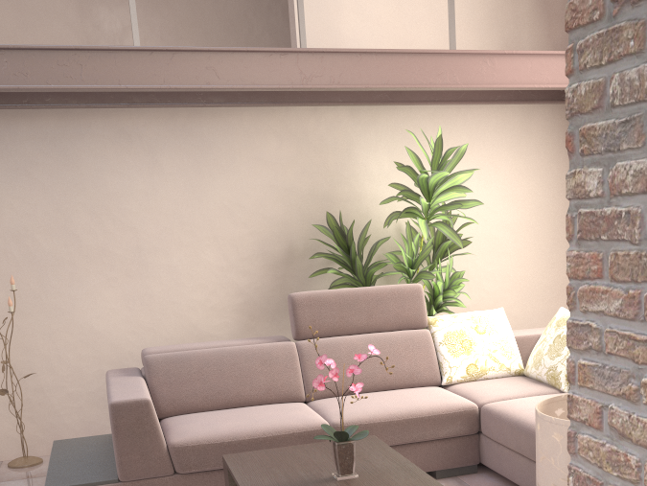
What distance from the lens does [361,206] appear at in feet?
19.3

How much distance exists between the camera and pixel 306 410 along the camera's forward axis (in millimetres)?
4368

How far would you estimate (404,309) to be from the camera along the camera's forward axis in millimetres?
4965

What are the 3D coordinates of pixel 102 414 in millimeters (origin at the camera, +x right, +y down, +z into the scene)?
(-1387, 1070, 5481)

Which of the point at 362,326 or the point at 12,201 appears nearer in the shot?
the point at 362,326

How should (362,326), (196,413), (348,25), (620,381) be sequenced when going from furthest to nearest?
1. (348,25)
2. (362,326)
3. (196,413)
4. (620,381)

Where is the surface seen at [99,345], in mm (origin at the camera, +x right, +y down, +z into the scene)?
(-1377, 637, 5478)

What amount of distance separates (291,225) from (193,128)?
0.82m

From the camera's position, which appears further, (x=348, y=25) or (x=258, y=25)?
(x=258, y=25)

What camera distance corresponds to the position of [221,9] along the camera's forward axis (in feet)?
24.5

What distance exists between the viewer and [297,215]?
18.9 feet

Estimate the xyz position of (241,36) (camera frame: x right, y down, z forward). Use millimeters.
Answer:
(-636, -1594, 7518)

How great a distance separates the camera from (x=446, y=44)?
6105 mm

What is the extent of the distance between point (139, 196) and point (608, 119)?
13.8 ft

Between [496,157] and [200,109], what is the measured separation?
1977mm

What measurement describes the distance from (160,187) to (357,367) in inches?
106

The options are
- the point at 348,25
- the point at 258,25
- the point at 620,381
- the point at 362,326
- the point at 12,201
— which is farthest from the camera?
the point at 258,25

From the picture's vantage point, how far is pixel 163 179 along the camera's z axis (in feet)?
18.3

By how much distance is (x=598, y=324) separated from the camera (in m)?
1.69

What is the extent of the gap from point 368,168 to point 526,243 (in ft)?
4.12

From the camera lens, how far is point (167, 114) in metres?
5.58

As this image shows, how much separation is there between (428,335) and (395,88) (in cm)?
140

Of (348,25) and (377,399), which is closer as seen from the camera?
(377,399)
